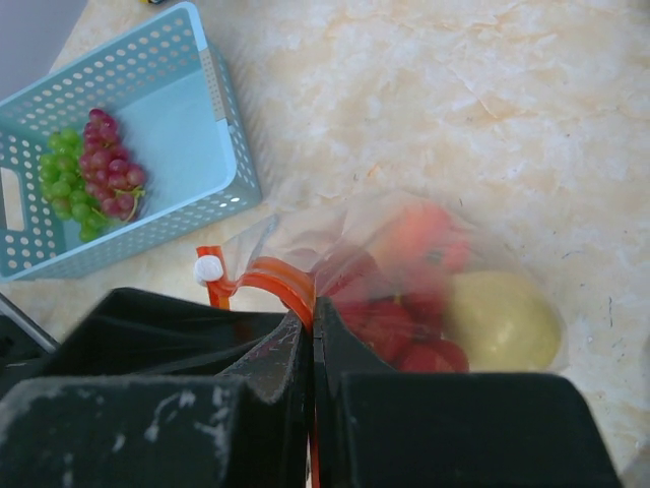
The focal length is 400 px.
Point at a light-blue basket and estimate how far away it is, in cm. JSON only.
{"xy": [164, 81], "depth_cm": 47.8}
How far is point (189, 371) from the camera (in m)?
0.14
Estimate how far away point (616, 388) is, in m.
0.32
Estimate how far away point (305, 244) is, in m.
0.40
